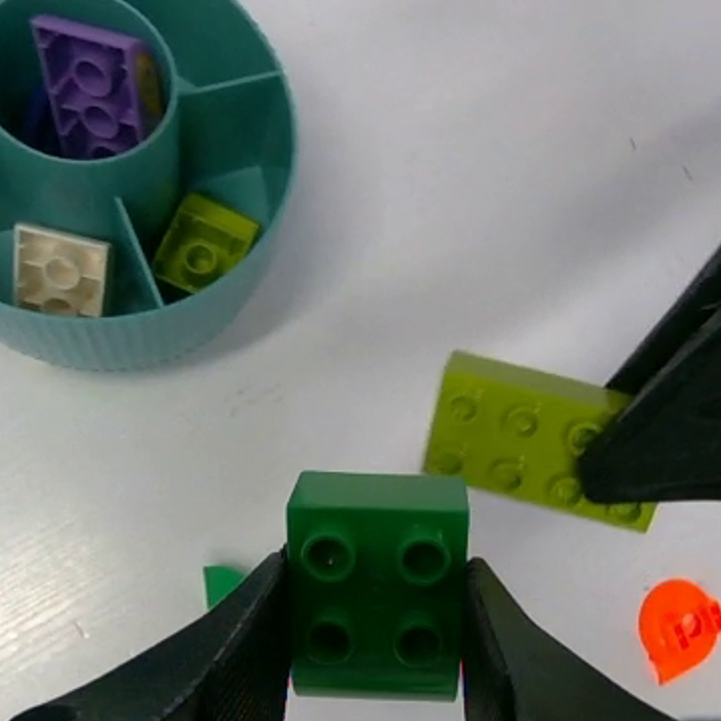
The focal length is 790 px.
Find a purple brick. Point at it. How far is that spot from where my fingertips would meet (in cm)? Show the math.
Where the fingertips would meet: pixel (377, 568), depth ≈ 14.9 cm
Purple brick: pixel (97, 73), depth ≈ 25.7 cm
Ahead = object depth - fingertip depth = 25.7 - 14.9 = 10.8 cm
Right of the fingertips ≈ -9.7 cm
Down from the fingertips ≈ -15.0 cm
Total distance = √(ahead² + right² + down²) = √(10.8² + (-9.7)² + (-15.0)²) = 20.9 cm
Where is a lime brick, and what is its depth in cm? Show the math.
Pixel: (513, 430)
Edge pixels: (533, 503), (566, 379)
Size in the image = √((566 - 533)² + (503 - 379)²) = 128 px
True size ≈ 3.4 cm
Depth = focal length × true size / size in the image = 790 × 3.4 / 128 = 21.0 cm
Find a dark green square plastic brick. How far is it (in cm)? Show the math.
Pixel: (374, 541)
Edge pixels: (371, 695), (379, 476)
Size in the image = √((379 - 371)² + (695 - 476)²) = 219 px
True size ≈ 4.0 cm
Depth = focal length × true size / size in the image = 790 × 4.0 / 219 = 14.4 cm
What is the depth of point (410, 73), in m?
0.411
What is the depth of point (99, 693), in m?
0.083
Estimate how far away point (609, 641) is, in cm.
40.0
